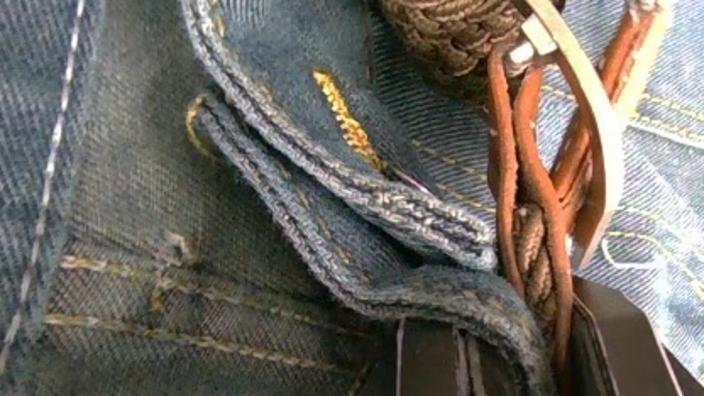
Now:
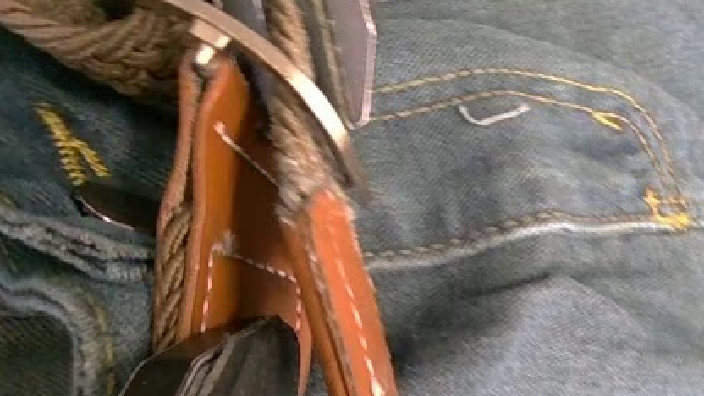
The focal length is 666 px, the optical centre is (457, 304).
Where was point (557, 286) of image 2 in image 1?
out of view
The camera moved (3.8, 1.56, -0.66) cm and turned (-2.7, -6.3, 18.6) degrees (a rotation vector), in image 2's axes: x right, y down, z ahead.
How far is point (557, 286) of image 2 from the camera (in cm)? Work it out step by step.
Same point in image 1: out of view, so can't triangulate
Depth by eye ≈ 14.0 cm
